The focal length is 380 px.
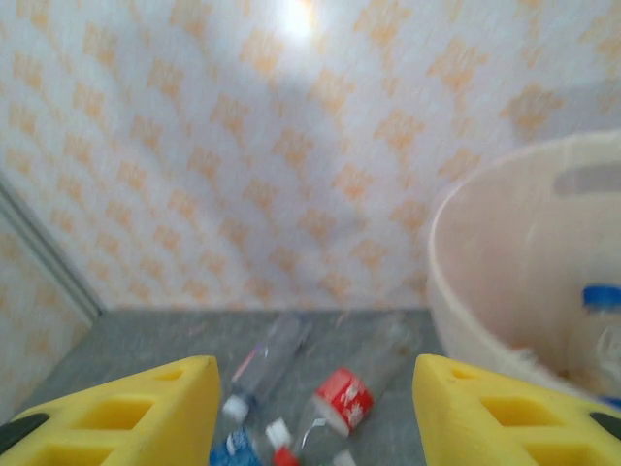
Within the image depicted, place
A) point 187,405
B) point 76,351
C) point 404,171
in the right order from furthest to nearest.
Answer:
1. point 76,351
2. point 404,171
3. point 187,405

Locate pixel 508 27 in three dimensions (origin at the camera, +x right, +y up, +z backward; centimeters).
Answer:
(19.4, 20.2, -37.5)

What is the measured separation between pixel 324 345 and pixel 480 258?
0.332 meters

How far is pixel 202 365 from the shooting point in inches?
3.26

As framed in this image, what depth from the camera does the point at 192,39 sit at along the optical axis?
18.09 inches

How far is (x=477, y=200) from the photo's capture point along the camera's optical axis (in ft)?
0.996

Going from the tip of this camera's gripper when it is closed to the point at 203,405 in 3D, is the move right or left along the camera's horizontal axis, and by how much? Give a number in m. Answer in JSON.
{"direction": "left", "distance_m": 0.025}

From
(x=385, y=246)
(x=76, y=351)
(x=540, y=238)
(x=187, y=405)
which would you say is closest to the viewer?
(x=187, y=405)

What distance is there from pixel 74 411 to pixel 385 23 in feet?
1.423

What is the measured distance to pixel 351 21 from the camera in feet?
1.334

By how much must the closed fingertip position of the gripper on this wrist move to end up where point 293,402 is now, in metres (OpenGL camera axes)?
(-0.029, -0.201, -0.425)

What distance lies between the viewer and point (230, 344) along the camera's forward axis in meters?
0.640

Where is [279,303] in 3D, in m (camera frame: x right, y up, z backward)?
(-0.063, -0.133, -0.688)

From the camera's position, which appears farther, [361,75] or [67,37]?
[67,37]

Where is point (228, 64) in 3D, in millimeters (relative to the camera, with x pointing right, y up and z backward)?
(-106, 204, -467)

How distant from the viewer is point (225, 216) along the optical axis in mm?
610

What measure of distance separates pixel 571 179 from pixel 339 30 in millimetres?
277

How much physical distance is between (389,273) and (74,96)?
1.770 feet

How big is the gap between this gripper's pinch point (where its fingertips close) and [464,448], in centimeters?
3.8

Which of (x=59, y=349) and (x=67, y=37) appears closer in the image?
(x=67, y=37)

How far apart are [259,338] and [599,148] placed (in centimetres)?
52.4

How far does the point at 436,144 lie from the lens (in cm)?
46.1

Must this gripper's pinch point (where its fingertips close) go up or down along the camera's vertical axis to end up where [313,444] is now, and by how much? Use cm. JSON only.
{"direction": "down", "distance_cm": 22.3}

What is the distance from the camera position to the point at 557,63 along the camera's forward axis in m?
0.382

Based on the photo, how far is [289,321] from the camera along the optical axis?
0.594 metres

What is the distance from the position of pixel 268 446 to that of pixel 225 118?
16.12 inches

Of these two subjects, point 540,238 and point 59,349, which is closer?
point 540,238
